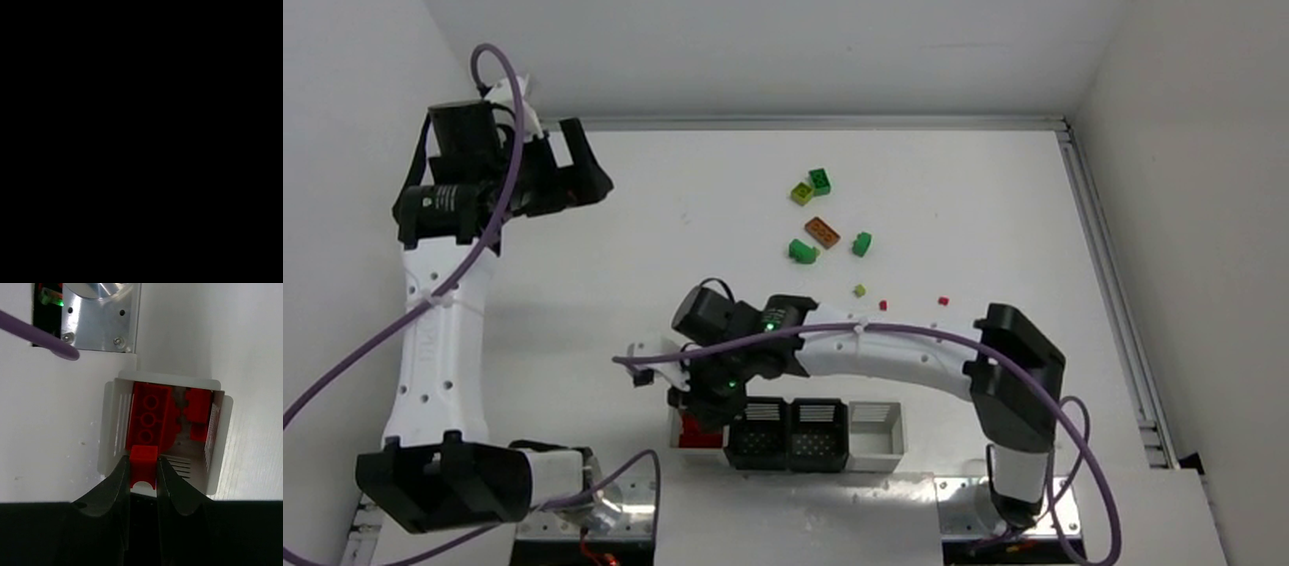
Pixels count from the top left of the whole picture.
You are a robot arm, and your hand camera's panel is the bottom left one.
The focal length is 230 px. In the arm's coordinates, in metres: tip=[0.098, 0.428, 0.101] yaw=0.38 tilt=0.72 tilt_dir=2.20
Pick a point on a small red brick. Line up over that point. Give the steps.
Small red brick: at (144, 459)
Going straight down, the gripper lands at: (143, 460)
Error right in the image ≈ 0.003 m
Error up in the image ≈ 0.004 m
Image right, in the arm's axes = (cos(yaw), sin(yaw)) = (cos(0.38), sin(0.38)) = (0.929, 0.371)
Image up, in the arm's axes = (-sin(yaw), cos(yaw)) = (-0.371, 0.929)
Move = error right · image right + error up · image up = 0.003 · (0.929, 0.371) + 0.004 · (-0.371, 0.929) = (0.001, 0.005) m
Target = tip + move = (0.098, 0.428) + (0.001, 0.005) = (0.099, 0.433) m
Length of the move = √(0.001² + 0.005²) = 0.005 m
Lined up before moving (within 0.02 m)? 0.005 < 0.02, so yes
